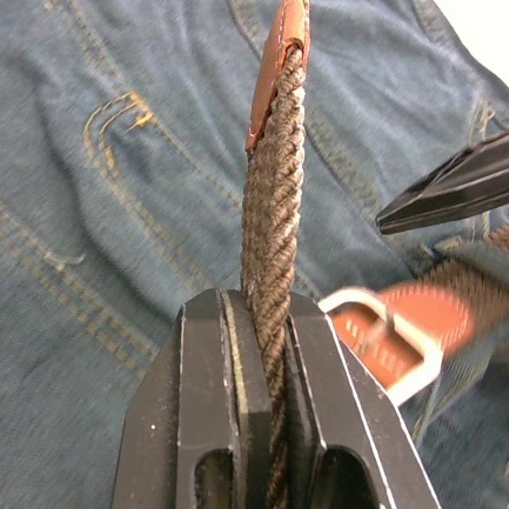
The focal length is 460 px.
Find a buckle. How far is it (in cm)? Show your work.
Pixel: (400, 353)
Opposite edges: (347, 288), (427, 383)
Apparent size = sqrt((427 - 347)^2 + (383 - 288)^2) = 124 px
Actual size: about 4.4 cm
Distance from the camera = focal length * actual size / apparent size = 460 * 4.4 / 124 = 16.3 cm
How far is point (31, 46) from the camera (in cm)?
19.5
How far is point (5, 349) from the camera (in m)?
0.144
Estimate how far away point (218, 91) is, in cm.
21.8
